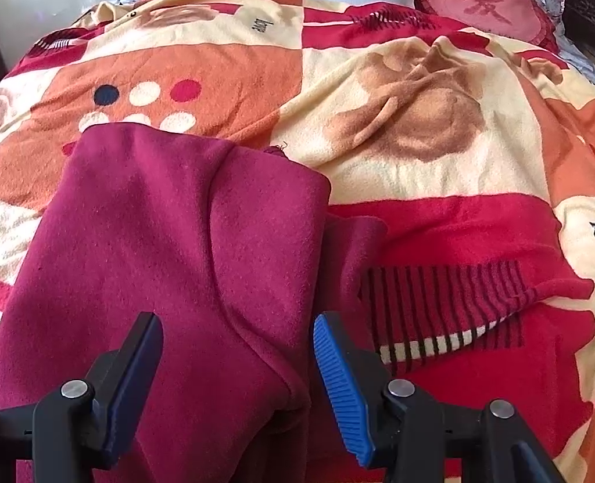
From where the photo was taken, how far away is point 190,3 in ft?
1.506

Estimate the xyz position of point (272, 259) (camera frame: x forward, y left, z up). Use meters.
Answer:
(0.178, 0.012, -0.009)

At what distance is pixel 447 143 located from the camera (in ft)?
0.945

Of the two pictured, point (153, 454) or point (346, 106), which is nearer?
point (153, 454)

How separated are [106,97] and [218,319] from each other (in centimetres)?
31.8

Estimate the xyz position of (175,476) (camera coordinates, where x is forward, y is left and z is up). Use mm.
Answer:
(104, 40, -87)

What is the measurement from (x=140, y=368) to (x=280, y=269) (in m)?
0.098

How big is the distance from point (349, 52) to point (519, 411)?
0.363 metres

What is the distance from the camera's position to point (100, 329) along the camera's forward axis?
0.152 meters

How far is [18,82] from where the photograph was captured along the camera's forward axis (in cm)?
36.1

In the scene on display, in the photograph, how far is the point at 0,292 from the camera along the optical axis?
0.701 ft

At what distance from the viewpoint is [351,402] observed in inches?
3.13

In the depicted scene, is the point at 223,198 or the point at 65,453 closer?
the point at 65,453

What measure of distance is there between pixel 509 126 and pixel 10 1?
1.860 m

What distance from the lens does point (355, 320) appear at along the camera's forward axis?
17.7 centimetres

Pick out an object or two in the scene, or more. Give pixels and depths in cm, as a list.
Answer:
- garment (180,274): 17.1 cm

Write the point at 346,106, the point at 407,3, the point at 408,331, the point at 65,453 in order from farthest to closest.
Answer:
the point at 407,3, the point at 346,106, the point at 408,331, the point at 65,453

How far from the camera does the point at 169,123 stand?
31.8cm
